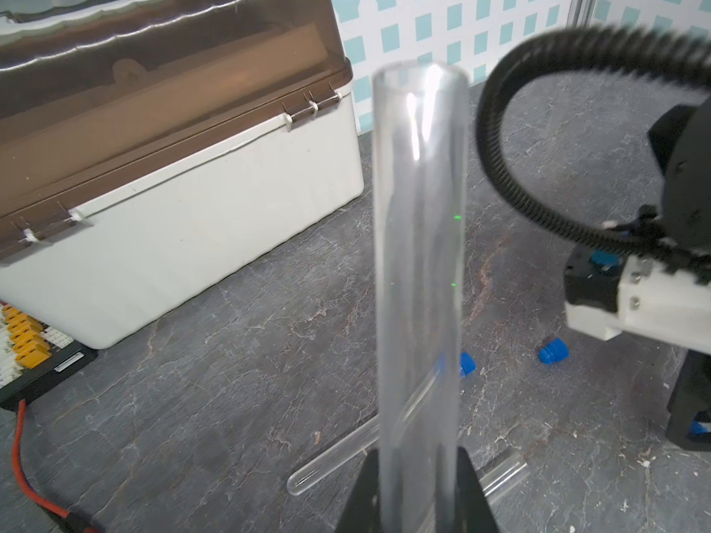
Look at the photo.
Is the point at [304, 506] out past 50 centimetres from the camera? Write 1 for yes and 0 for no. 0
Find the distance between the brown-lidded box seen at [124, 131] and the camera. 28.4 centimetres
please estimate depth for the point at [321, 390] 29.9 centimetres
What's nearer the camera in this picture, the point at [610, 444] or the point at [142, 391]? the point at [610, 444]
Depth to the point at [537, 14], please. 61.5 centimetres
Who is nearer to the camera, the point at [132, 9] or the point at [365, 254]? the point at [132, 9]
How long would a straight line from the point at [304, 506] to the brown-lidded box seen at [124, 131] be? 28.0 centimetres
